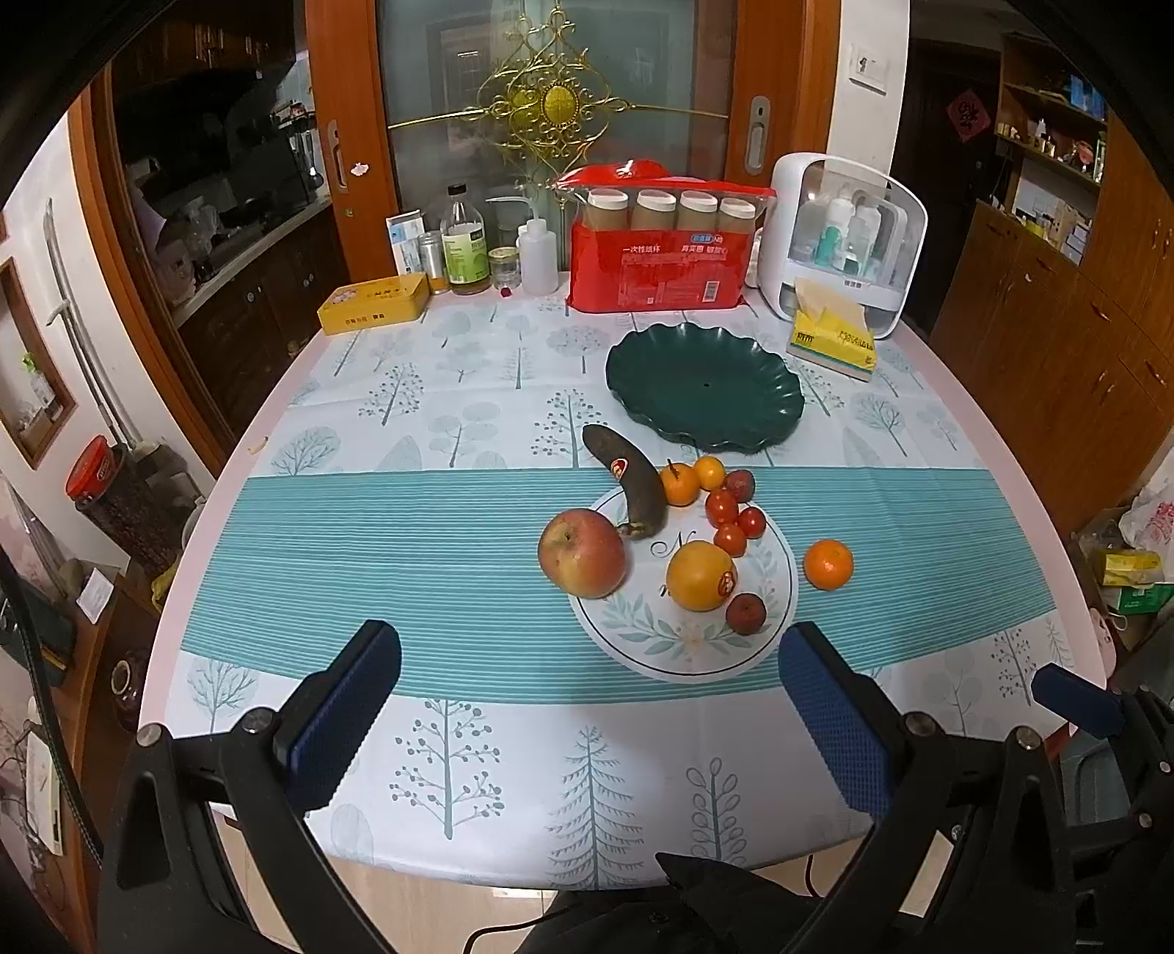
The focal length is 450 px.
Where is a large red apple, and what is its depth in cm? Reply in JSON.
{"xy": [580, 548], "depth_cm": 32.7}
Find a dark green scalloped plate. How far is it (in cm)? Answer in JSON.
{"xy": [706, 389], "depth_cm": 52.6}
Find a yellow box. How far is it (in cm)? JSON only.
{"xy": [393, 299], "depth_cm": 63.2}
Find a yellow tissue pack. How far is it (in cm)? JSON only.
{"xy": [829, 336], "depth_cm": 55.0}
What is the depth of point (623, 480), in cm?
40.7
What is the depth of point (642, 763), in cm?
27.6
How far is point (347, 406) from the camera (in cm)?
52.5
